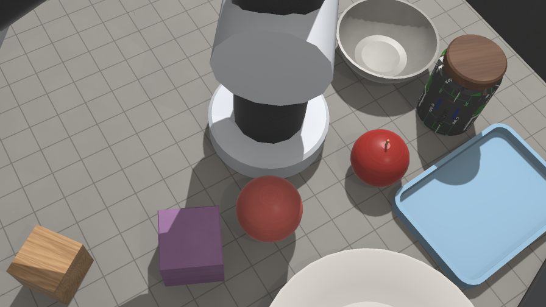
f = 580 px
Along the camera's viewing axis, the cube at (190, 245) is 53.0 centimeters out.
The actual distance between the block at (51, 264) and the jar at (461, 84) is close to 42.8 centimeters.
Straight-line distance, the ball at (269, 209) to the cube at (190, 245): 8.0 centimeters.
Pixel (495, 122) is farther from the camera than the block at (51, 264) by 15.8 centimeters.
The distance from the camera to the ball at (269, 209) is 54.4 centimeters.
